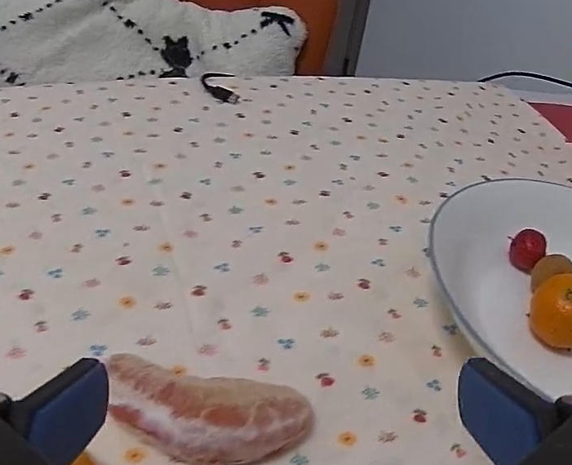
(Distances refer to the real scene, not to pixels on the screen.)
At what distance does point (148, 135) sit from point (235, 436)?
0.870 feet

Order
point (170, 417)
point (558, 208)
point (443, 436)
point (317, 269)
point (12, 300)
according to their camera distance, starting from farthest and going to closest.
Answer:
point (558, 208), point (317, 269), point (12, 300), point (443, 436), point (170, 417)

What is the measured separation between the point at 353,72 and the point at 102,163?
1.66 meters

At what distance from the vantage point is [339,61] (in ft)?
6.25

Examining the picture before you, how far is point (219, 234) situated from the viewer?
0.34 meters

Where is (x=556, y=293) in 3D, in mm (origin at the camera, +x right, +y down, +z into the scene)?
(138, 31, 288)

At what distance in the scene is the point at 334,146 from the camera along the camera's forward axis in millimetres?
451

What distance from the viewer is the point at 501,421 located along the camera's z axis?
0.391ft

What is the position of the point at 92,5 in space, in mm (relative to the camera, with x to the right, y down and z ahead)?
(-266, -311, 764)

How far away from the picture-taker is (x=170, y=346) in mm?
273

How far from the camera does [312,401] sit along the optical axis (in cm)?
26.0

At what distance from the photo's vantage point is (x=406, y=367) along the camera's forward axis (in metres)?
0.28

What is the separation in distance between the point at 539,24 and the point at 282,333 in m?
1.13

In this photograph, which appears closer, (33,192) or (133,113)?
(33,192)

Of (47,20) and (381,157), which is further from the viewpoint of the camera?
(47,20)

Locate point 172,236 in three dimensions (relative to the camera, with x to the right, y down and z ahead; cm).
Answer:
(-6.4, 0.2, 33.9)

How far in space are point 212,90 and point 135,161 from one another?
12.5cm

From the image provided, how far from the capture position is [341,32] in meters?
1.85

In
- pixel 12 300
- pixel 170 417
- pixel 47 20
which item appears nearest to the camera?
pixel 170 417

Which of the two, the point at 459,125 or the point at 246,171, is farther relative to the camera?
the point at 459,125

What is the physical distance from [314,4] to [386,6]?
98.9cm

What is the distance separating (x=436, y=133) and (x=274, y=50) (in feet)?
1.26

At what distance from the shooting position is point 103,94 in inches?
18.62
